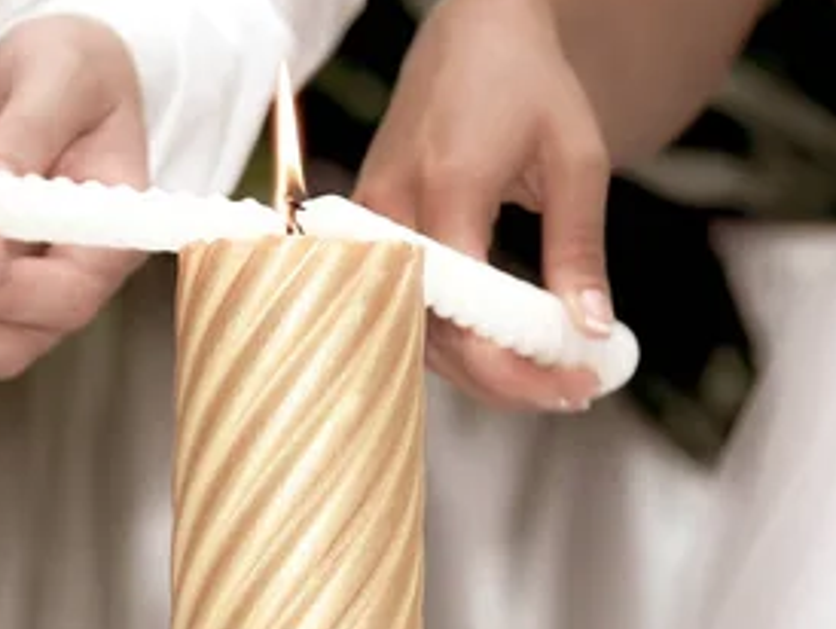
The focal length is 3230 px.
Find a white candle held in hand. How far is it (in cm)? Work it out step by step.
Position in the image: (486, 297)
Edge pixels: (303, 203), (633, 374)
Size in pixels = sqrt((633 - 303)**2 + (374 - 203)**2) = 372 px
Real size ~ 11.5 cm
Depth = focal length * real size / size in pixels = 3230 * 11.5 / 372 = 99.9 cm
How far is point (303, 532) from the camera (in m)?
0.885
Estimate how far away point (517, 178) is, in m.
1.454
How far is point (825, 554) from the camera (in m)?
1.371
